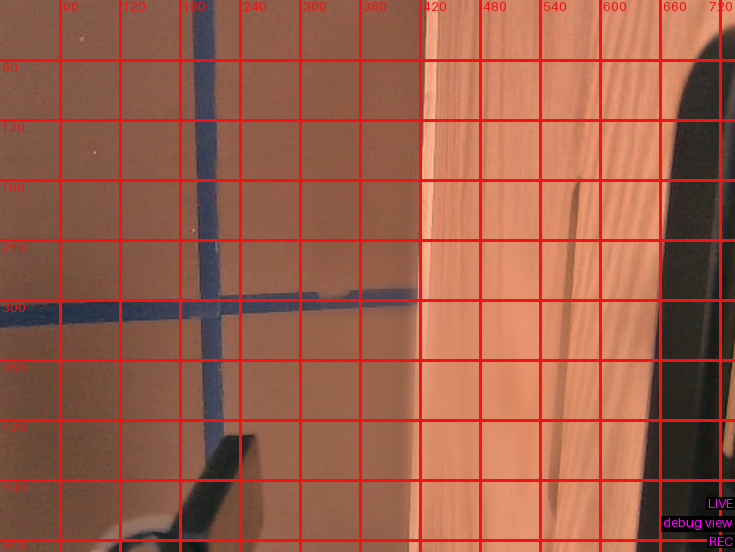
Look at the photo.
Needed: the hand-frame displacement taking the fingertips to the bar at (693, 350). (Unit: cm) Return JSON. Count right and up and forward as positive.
{"right_cm": 4.0, "up_cm": 3.6, "forward_cm": -3.3}

